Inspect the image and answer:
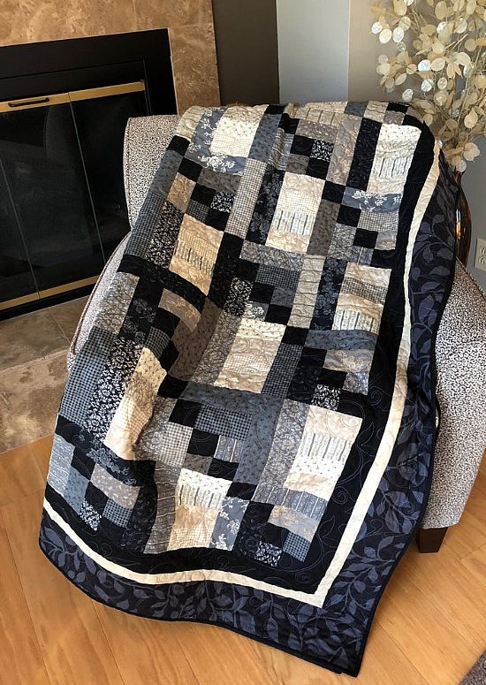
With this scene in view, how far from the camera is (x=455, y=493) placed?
1.25 meters

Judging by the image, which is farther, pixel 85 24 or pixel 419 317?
pixel 85 24

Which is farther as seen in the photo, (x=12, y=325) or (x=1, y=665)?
(x=12, y=325)

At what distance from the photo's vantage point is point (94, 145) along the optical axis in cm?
206

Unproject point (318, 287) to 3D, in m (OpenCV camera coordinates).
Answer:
(0.17, -0.12, 1.35)

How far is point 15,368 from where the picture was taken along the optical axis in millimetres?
1904

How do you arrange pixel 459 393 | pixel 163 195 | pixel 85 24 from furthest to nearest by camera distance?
pixel 85 24
pixel 163 195
pixel 459 393

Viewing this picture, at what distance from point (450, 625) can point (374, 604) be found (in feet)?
0.64

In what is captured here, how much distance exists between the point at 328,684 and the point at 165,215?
993 millimetres

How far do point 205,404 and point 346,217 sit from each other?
1.78ft

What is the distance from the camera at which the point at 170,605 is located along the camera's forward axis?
1200 millimetres

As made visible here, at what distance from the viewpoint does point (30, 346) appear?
2000 millimetres

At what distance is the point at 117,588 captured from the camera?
117 centimetres

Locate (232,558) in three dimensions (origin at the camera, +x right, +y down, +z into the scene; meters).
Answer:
(-0.02, 0.43, 1.21)

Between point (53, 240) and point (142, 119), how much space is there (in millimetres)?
759

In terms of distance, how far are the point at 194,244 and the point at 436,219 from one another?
51cm

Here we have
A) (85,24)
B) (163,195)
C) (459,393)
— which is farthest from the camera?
(85,24)

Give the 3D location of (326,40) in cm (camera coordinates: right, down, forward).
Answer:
(24, -88, 177)

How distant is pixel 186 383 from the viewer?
1.23m

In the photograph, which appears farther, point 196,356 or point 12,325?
point 12,325

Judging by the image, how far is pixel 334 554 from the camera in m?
1.15

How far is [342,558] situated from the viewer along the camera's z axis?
3.78 feet

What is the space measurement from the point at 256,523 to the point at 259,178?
29.8 inches
